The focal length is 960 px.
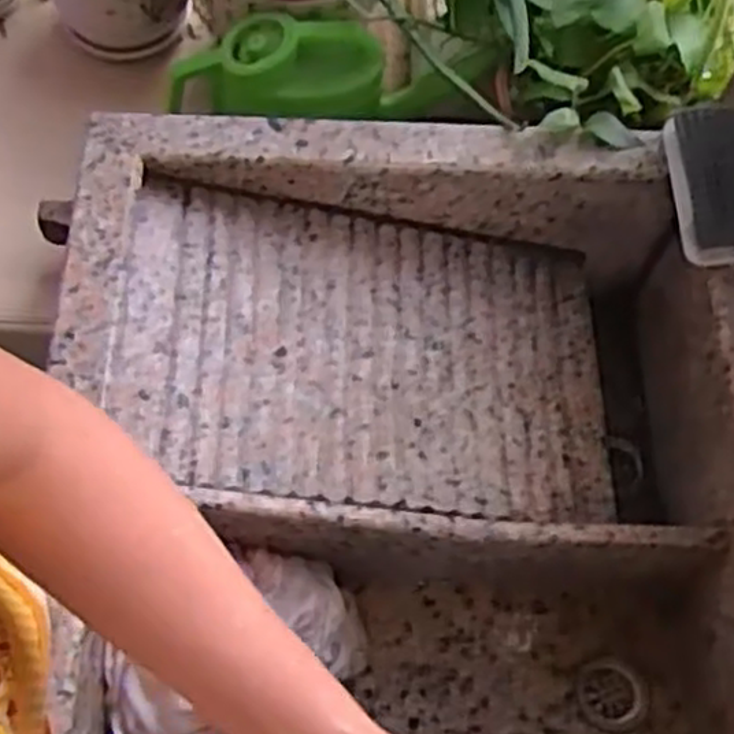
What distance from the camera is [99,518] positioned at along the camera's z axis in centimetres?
40.4

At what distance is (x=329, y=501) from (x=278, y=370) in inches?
4.40

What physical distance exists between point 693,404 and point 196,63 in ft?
1.824

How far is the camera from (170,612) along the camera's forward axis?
0.418m

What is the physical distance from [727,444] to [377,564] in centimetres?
30.1

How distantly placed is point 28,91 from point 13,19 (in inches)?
3.86

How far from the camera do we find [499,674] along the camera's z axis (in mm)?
819

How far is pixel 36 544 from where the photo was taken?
1.332 feet

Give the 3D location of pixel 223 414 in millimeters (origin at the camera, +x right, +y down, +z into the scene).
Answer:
(-107, 35, 715)

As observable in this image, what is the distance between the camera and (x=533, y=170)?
77.8cm

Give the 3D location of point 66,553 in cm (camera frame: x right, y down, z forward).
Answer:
(-12.9, 8.0, 40.8)

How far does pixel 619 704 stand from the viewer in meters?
0.823

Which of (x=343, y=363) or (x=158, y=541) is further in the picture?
(x=343, y=363)

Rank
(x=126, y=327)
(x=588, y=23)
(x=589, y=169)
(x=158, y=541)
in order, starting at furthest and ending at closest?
(x=588, y=23) > (x=589, y=169) > (x=126, y=327) > (x=158, y=541)

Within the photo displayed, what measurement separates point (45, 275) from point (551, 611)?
1.907ft

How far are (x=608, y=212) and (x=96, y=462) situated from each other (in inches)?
22.60

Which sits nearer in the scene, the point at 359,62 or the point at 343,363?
the point at 343,363

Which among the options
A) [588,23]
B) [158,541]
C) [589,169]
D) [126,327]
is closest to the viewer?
[158,541]

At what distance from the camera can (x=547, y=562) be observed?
2.814 ft

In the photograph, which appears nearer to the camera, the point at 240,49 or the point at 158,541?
the point at 158,541

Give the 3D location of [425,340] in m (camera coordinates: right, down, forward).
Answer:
(0.048, -0.022, 0.806)

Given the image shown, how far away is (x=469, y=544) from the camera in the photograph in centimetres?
75.1

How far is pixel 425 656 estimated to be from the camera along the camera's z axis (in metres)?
0.815
